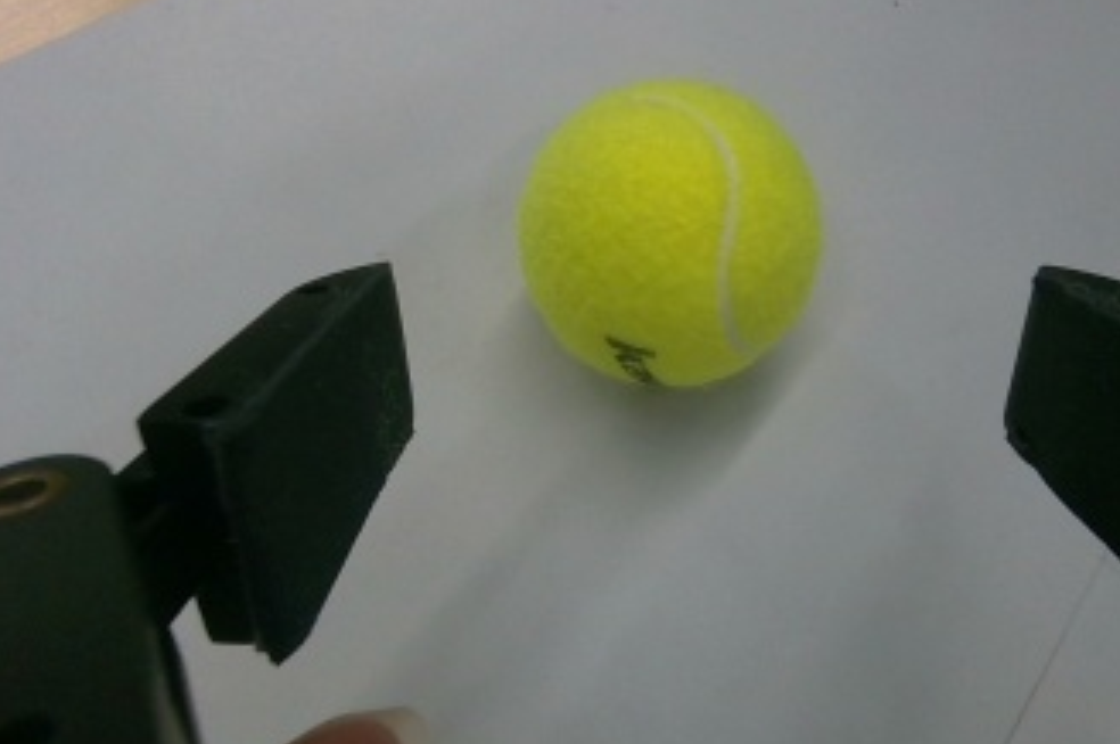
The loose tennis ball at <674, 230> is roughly 6.1 cm across.
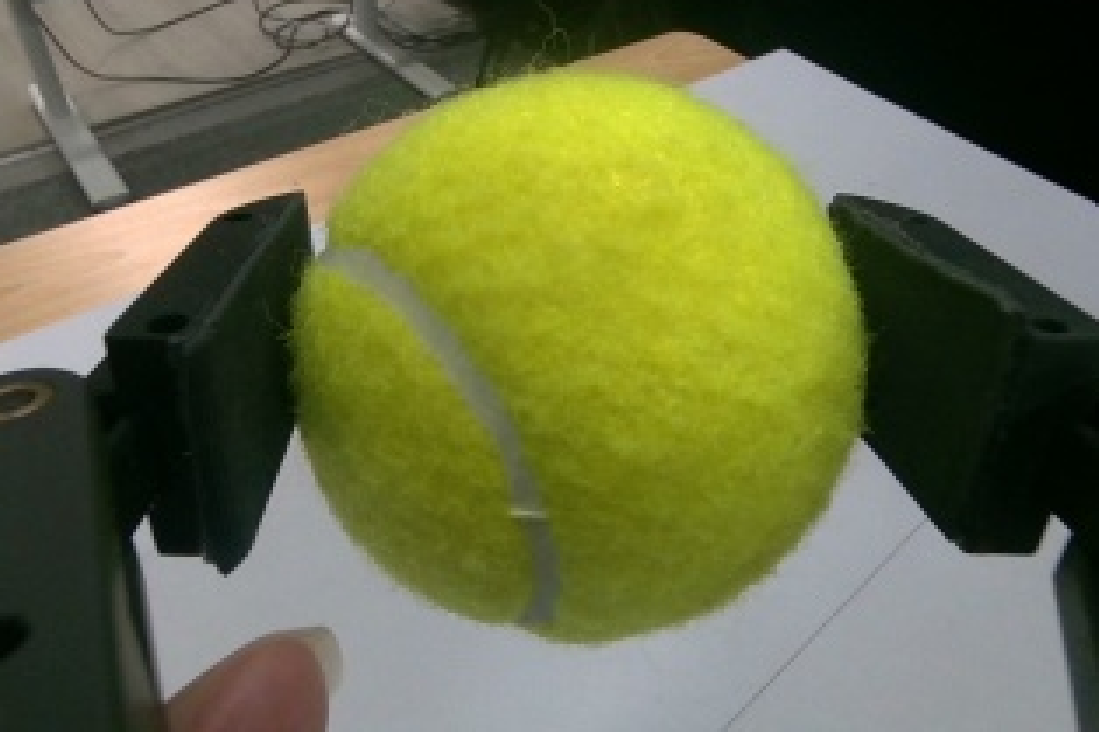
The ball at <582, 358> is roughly 6.7 cm across.
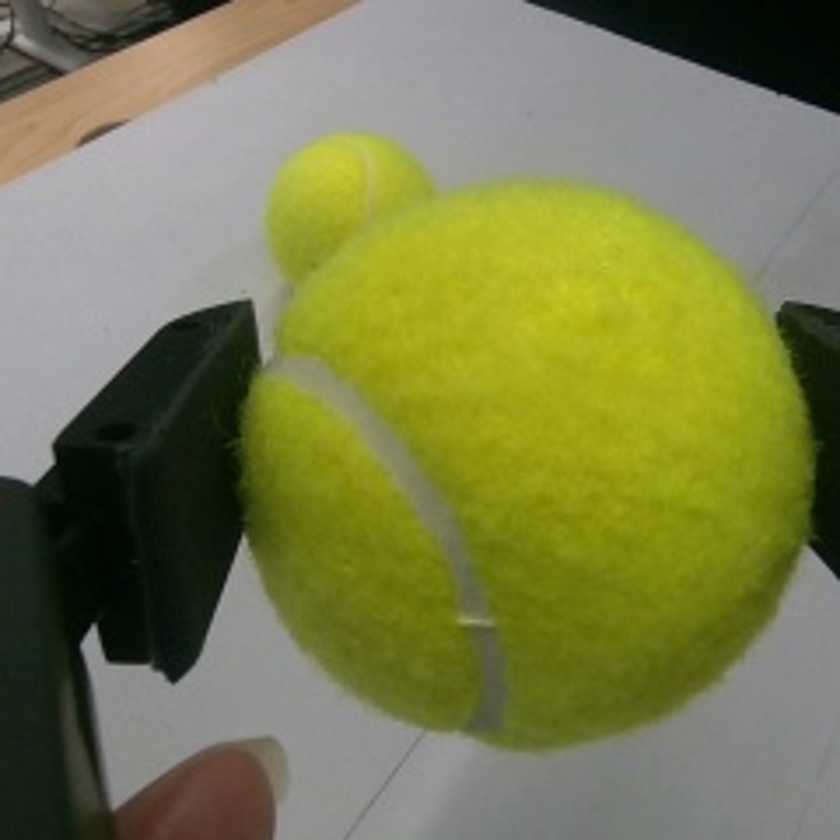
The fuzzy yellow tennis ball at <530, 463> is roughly 6.8 cm across.
